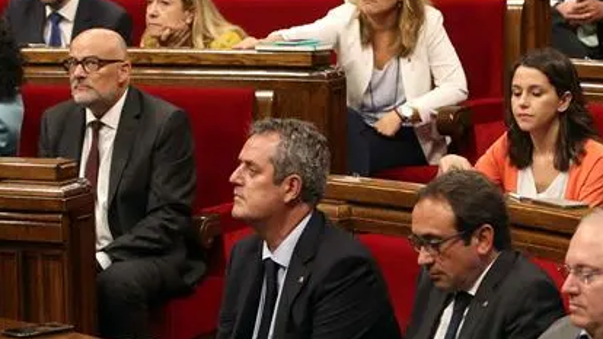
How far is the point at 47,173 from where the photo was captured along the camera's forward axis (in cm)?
726

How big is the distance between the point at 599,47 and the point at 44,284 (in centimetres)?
316

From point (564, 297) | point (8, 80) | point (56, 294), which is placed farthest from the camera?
point (8, 80)

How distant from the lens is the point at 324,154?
21.7 feet

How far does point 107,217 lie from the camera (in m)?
8.24

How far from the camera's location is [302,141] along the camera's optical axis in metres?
6.55

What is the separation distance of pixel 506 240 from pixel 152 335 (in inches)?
88.5

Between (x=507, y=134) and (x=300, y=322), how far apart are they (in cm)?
146

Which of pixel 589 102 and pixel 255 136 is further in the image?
pixel 589 102

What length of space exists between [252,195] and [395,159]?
267 cm

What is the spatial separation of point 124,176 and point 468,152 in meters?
1.38

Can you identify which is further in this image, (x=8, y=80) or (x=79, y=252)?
(x=8, y=80)

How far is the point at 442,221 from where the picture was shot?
583cm

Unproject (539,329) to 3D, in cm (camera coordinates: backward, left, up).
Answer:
(-572, -34, -23)

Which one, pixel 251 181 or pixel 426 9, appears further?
pixel 426 9

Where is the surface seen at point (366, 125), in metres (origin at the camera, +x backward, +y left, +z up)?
(-9.19, -0.15, 0.10)

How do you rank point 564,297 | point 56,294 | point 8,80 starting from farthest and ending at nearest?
point 8,80
point 56,294
point 564,297

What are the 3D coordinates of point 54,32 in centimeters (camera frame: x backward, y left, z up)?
(-987, 61, 34)

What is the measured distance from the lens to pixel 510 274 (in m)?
5.83

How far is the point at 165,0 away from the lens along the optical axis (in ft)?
30.5

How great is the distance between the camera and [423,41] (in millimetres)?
9223

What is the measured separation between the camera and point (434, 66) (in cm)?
922

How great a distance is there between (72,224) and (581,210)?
1.21 meters
